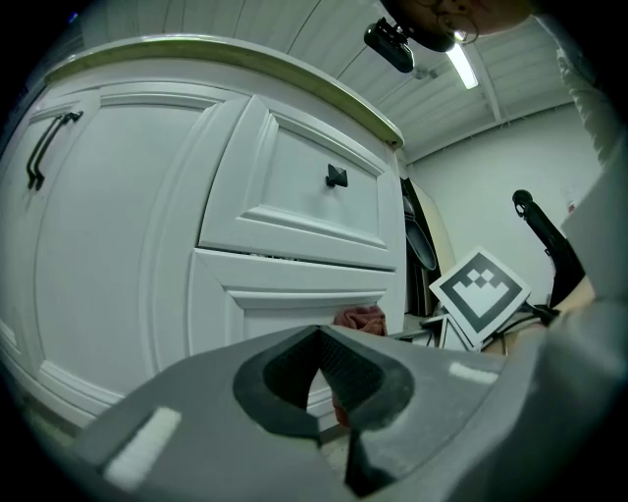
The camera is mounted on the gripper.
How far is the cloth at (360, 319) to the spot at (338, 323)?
3 cm
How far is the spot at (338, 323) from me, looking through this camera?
17 cm
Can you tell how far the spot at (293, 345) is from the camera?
6 cm
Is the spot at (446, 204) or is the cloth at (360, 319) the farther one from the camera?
The spot at (446, 204)
